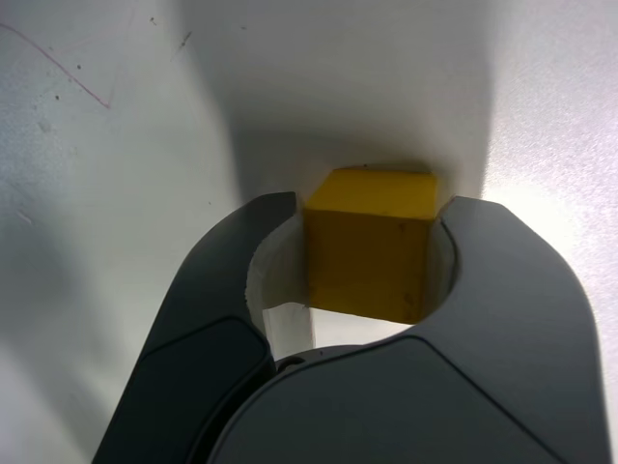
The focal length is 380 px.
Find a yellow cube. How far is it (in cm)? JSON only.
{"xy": [369, 243], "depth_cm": 10.9}
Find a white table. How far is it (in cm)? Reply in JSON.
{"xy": [117, 116], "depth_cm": 16.3}
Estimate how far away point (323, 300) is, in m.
0.123
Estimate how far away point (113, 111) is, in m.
0.162
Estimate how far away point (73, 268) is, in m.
0.224
